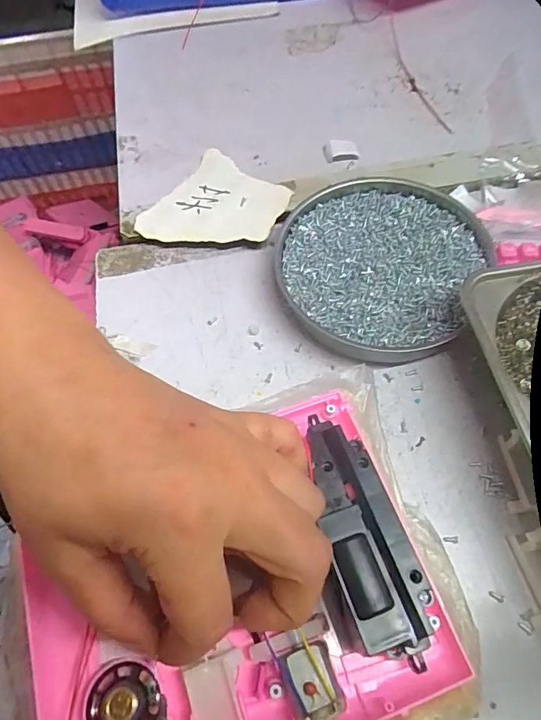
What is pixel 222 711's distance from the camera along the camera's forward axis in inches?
7.20

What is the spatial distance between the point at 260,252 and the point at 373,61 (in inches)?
9.24

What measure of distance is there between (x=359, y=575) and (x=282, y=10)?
20.98 inches

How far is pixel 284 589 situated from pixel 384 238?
240 mm

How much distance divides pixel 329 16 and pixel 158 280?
34.6 cm

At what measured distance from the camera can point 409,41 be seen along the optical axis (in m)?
0.44

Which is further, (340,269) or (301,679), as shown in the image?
(340,269)

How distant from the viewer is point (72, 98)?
40.34 inches

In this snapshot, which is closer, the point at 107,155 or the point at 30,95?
the point at 30,95

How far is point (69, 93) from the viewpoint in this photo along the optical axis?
101.8 cm

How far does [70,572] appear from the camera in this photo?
15.7 centimetres

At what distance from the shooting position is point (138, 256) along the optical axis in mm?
343

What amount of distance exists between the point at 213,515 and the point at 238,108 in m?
0.38

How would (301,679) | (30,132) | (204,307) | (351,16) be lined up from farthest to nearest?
(30,132) > (351,16) > (204,307) > (301,679)

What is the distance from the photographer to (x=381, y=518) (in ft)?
0.66

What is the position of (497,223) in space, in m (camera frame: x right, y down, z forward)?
(0.161, -0.097, 0.337)

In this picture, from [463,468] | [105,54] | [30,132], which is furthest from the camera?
[30,132]

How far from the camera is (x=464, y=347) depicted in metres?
0.29

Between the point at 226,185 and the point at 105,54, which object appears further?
the point at 105,54

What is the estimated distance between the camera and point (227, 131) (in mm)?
395

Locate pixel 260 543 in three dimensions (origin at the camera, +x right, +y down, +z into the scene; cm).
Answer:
(-0.3, 6.2, 16.0)

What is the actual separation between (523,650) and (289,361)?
0.618 feet

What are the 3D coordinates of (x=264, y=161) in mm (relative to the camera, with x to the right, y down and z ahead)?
(-5, -157, 374)
